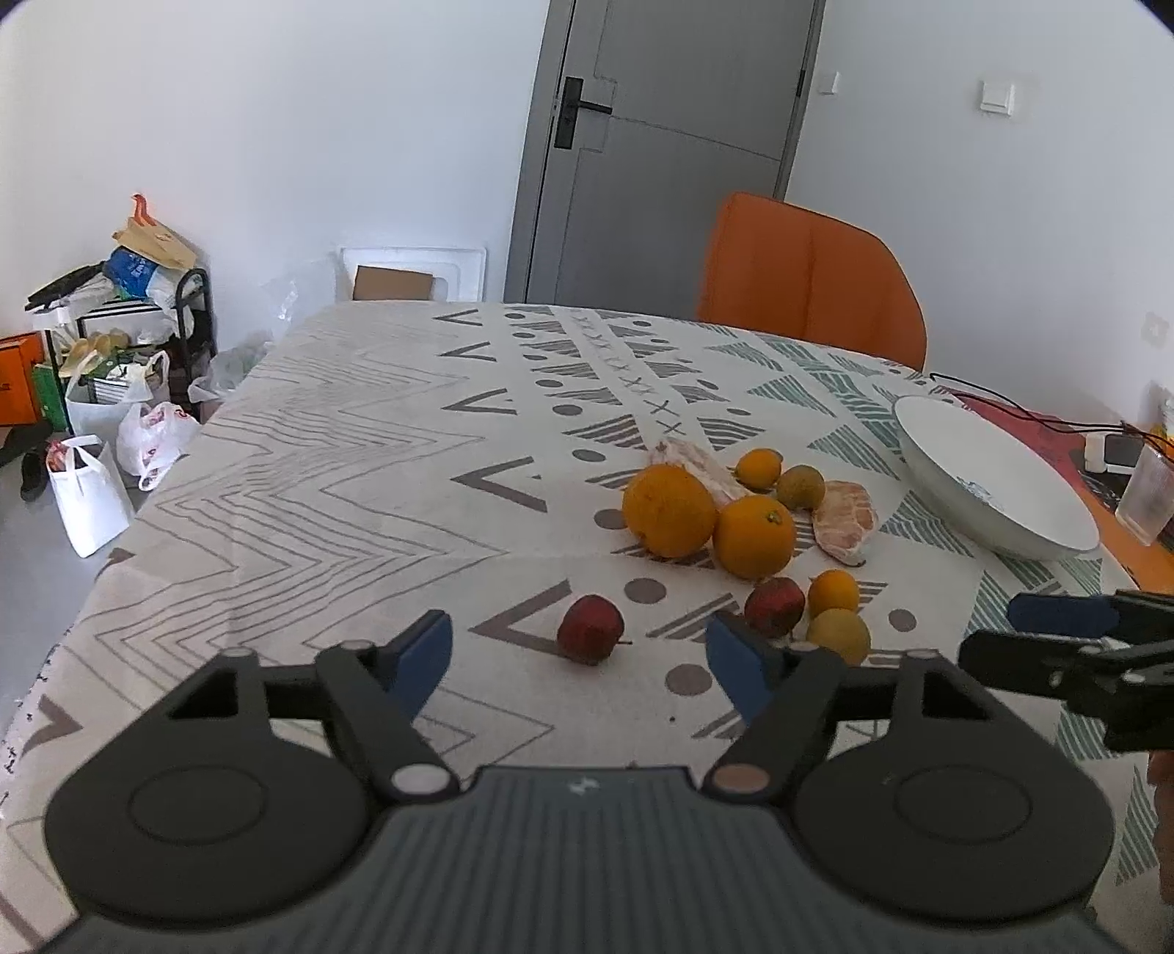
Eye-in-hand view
<question>For grasp planning purposes, which is wider in reality, the small dark red fruit at <593, 624> or the yellow-brown fruit at <670, 511>?
A: the yellow-brown fruit
B: the small dark red fruit</question>
<answer>A</answer>
<question>To end up at the yellow-brown fruit at <670, 511>, should the white bowl at <976, 475> be nudged left or right?
A: left
B: right</question>
<answer>A</answer>
<question>quick one: in the image, would the small dark red fruit at <593, 624> go down or up to get to the white bowl at <976, 475>?
A: down
B: up</question>
<answer>B</answer>
<question>Quick one: is the white bowl at <976, 475> closer to the lens than the yellow-brown fruit at <670, 511>, or farther?
A: farther
B: closer</question>
<answer>A</answer>
<question>Horizontal position check: is the white bowl at <976, 475> right or left of the small dark red fruit at <593, 624> in the image?
A: right
B: left</question>
<answer>A</answer>
<question>If the robot picked up the small dark red fruit at <593, 624> and carried it to the white bowl at <976, 475>, would that object end up farther from the camera or closer to it than where it started?
A: closer
B: farther</question>
<answer>B</answer>
